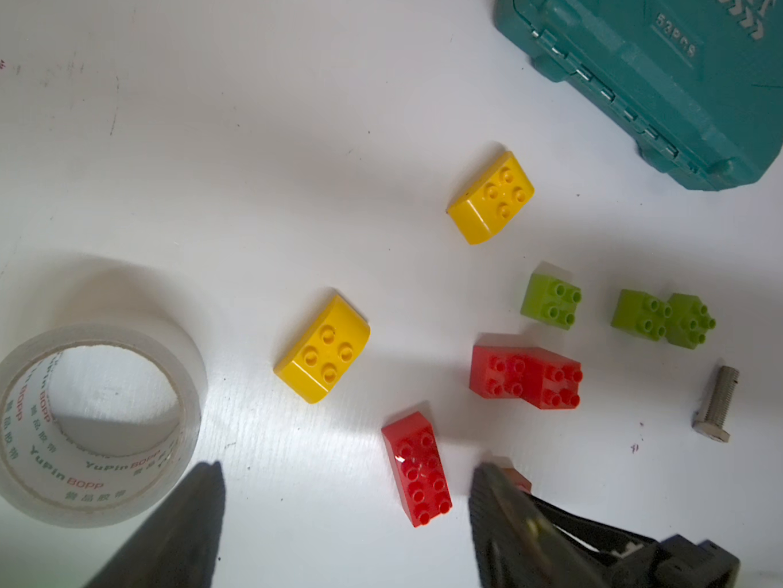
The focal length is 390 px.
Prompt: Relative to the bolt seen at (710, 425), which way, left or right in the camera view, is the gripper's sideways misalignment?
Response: left

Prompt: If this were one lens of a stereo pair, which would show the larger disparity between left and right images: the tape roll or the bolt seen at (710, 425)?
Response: the tape roll

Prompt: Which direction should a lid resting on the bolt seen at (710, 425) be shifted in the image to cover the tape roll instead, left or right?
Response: left

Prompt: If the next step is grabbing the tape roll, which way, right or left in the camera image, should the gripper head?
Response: left

